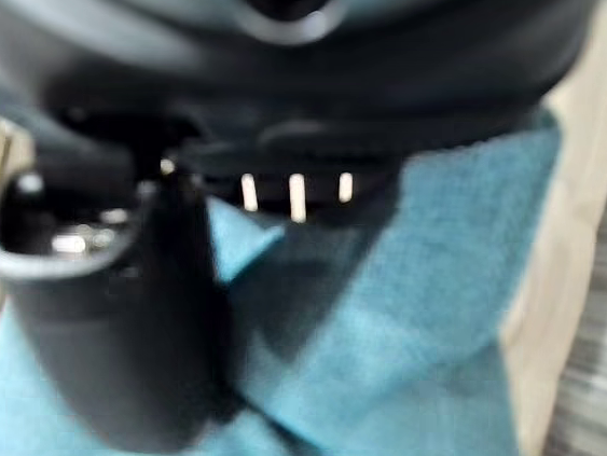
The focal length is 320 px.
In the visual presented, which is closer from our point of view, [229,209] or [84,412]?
[84,412]

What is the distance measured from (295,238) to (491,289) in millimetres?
48

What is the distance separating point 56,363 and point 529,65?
0.351 feet

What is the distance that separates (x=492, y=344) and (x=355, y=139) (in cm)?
6.6

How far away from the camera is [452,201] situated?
0.071m

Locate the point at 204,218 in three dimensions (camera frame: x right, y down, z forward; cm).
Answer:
(-2.3, -0.2, 7.8)

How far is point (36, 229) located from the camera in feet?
0.211

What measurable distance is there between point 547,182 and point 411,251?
1.30 inches

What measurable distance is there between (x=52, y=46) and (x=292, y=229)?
2.20 inches

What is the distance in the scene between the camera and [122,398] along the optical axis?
0.074 metres

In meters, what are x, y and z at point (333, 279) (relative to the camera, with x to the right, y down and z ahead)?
(0.007, 0.012, 0.077)

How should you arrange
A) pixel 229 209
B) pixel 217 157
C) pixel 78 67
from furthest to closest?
pixel 229 209 → pixel 217 157 → pixel 78 67

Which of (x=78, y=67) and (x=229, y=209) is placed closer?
(x=78, y=67)

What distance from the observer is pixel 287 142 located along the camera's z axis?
6.6cm

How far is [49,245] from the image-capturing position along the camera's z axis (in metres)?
0.063

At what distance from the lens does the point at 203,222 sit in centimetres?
7.7

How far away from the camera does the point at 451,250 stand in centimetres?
7.2

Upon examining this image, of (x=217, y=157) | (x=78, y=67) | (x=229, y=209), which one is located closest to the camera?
(x=78, y=67)

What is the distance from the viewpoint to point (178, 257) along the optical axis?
70 millimetres

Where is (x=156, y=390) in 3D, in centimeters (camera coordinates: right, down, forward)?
(-3.4, 3.8, 7.6)

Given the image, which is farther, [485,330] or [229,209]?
[229,209]

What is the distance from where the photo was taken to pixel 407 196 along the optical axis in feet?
0.240

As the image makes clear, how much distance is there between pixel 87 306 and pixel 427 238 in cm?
7.0
